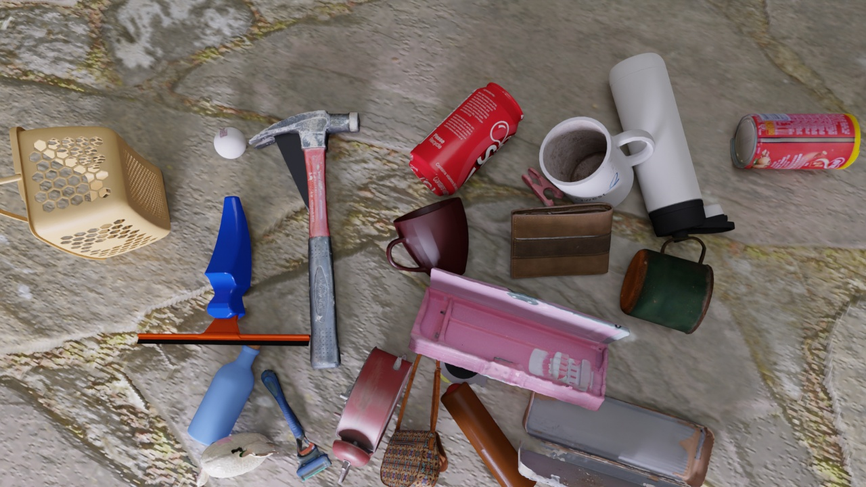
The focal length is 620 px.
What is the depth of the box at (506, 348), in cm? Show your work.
Edge pixels: (420, 307), (607, 369)
Physical size ≈ 22.5 cm
Size in pixels = √((607 − 420)² + (369 − 307)²) = 197 px
Depth = focal length × physical size ÷ size in pixels = 620 × 22.5 ÷ 197 = 70.8 cm
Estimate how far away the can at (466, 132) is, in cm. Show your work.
Edge pixels: (421, 180), (511, 95)
Physical size ≈ 15.4 cm
Size in pixels = √((511 − 421)² + (180 − 95)²) = 124 px
Depth = focal length × physical size ÷ size in pixels = 620 × 15.4 ÷ 124 = 77.0 cm
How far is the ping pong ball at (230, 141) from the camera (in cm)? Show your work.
Edge pixels: (213, 143), (246, 143)
Physical size ≈ 4.3 cm
Size in pixels = 246 − 213 = 33 px
Depth = focal length × physical size ÷ size in pixels = 620 × 4.3 ÷ 33 = 80.8 cm
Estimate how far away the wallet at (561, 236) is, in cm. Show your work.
Edge pixels: (510, 240), (610, 240)
Physical size ≈ 12.0 cm
Size in pixels = 610 − 510 = 100 px
Depth = focal length × physical size ÷ size in pixels = 620 × 12.0 ÷ 100 = 74.4 cm
